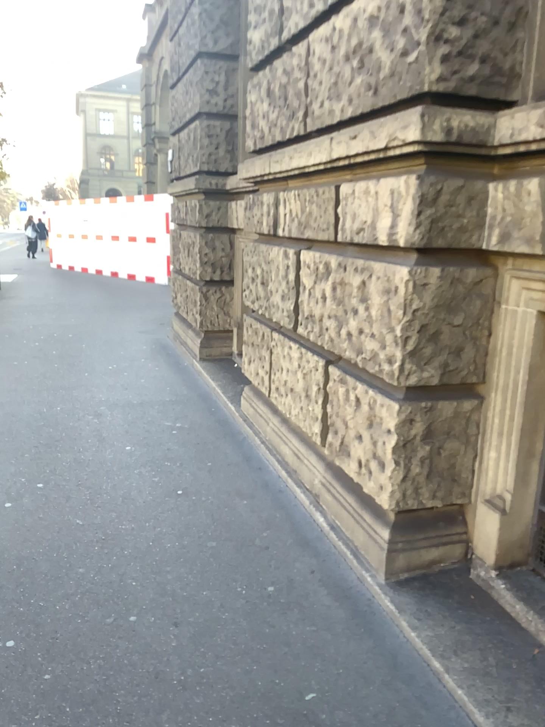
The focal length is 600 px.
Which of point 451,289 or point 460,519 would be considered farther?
point 460,519

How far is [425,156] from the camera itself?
2.20 metres

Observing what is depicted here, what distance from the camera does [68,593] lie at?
2.38 metres

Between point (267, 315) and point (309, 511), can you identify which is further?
point (267, 315)

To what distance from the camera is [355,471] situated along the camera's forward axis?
2.63m

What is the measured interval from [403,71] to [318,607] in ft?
6.54

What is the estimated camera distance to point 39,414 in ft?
14.8

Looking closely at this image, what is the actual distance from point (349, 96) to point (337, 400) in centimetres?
131

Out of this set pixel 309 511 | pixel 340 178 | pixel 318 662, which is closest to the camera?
pixel 318 662

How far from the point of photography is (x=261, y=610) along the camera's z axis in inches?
89.8

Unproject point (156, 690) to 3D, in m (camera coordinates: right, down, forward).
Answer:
(-0.37, 1.06, 1.90)

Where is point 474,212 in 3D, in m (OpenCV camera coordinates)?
(0.72, -0.50, 2.12)

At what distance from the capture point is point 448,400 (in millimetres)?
2301

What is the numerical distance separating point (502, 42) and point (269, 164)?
1.73m

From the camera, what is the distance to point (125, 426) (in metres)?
4.27

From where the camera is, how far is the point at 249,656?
2045mm

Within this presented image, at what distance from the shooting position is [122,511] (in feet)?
10.00

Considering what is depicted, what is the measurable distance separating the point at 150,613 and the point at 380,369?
1.28 metres

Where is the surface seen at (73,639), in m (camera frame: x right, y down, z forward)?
(-0.70, 1.00, 2.12)

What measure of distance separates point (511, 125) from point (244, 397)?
9.30 feet

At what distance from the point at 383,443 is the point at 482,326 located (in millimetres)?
590

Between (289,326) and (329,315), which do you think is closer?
(329,315)

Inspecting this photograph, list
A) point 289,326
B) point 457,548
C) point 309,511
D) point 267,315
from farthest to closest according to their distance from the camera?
point 267,315
point 289,326
point 309,511
point 457,548
